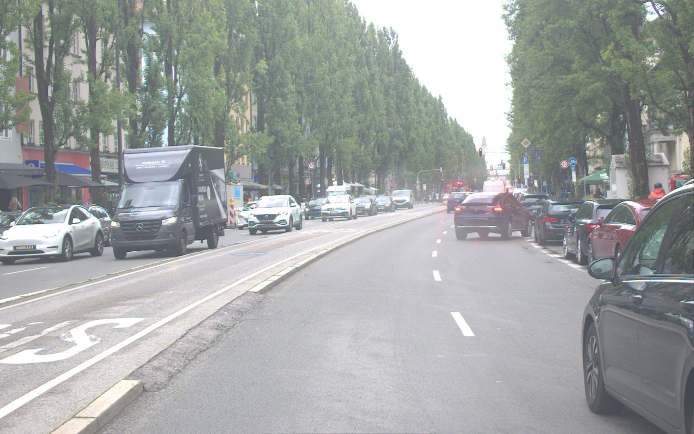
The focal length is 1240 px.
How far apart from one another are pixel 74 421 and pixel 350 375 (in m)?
3.26

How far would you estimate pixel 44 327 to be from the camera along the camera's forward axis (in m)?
14.8

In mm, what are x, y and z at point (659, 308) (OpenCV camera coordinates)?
(1794, 542, 7057)

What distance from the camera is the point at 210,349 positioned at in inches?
480

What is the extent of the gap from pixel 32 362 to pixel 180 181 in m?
24.8

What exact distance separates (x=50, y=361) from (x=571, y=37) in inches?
2210

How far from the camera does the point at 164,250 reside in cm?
3484

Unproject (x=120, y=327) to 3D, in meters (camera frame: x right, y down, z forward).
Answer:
(-2.56, 1.31, 14.16)

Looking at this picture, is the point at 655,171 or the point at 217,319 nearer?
the point at 217,319

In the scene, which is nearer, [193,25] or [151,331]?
[151,331]

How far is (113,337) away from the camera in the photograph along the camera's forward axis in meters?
13.1

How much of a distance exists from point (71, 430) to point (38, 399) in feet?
4.97

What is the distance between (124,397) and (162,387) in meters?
0.96

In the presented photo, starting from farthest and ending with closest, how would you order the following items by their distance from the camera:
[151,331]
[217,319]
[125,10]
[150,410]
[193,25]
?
[193,25]
[125,10]
[217,319]
[151,331]
[150,410]

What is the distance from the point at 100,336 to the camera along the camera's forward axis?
43.5 feet

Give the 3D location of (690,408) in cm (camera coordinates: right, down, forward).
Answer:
(173, 97, 621)

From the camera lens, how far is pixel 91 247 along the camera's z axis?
3608 cm

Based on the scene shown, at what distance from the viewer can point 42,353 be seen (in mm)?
11917

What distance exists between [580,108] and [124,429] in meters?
51.7

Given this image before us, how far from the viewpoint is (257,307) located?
54.9 feet

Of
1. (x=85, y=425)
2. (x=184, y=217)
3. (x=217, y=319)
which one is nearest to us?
(x=85, y=425)

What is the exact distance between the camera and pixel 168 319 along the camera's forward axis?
49.2 ft

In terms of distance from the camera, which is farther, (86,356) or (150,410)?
(86,356)
